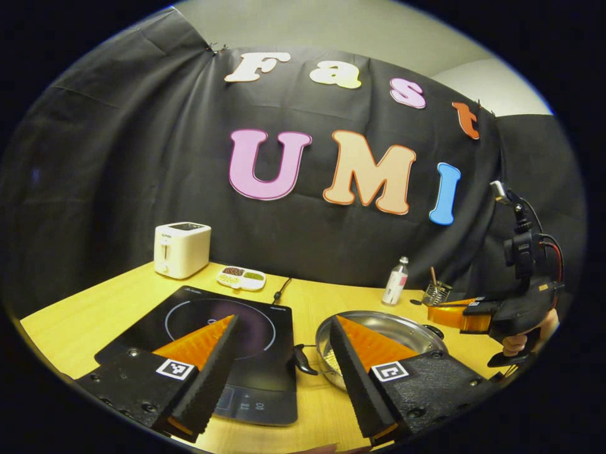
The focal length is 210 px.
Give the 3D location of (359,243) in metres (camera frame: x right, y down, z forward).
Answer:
(0.219, 0.072, 0.755)

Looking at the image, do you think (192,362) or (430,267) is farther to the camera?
(430,267)

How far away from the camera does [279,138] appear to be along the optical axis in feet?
2.28

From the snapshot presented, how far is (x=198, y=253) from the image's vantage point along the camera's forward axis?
1.987 feet

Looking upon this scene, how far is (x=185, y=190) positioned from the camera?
72.5 centimetres

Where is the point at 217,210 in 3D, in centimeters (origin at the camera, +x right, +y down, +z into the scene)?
(-33.7, -7.4, 74.4)

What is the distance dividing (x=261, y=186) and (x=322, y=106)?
1.495 ft

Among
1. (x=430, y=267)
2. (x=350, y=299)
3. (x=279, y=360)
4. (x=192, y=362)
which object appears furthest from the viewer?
(x=430, y=267)

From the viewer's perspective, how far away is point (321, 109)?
682mm

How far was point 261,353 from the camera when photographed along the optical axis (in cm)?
25.6

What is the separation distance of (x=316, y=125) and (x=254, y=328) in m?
0.77

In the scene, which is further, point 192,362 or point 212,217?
point 212,217

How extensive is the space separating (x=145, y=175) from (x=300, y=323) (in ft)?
2.75

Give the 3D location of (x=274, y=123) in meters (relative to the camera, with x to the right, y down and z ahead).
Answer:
(-0.103, -0.467, 0.695)

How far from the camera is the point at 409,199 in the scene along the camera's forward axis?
719 mm

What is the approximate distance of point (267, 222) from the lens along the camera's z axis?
747 millimetres

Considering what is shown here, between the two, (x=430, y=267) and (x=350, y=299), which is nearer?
(x=350, y=299)

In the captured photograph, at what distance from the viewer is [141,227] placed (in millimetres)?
641

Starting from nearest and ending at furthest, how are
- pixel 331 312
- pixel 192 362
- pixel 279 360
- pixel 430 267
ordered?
pixel 192 362 → pixel 279 360 → pixel 331 312 → pixel 430 267

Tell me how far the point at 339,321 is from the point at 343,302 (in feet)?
1.69

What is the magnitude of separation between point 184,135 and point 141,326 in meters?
0.85

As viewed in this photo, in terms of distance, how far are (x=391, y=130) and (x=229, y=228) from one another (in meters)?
0.80

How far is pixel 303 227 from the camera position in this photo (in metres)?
0.75
